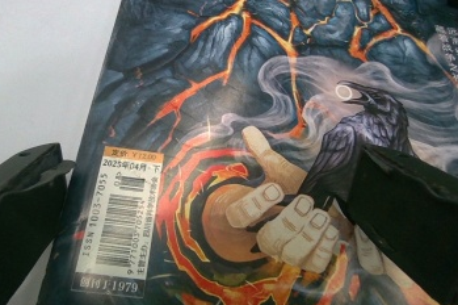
Is the barcode label @ (118, 220) narrow enough to be grasped by fingers that can open only to 0.04 m? Return a boolean.
True

In which horizontal direction must the barcode label @ (118, 220) be translated to be centred in the frame?
Right.

Compared to the barcode label @ (118, 220), does the magazine @ (280, 99) lie to the left or the right in this wrist-camera image?
Right.

Direction in the image for moving the magazine @ (280, 99) to the barcode label @ (118, 220)? Answer up or down.
Down.

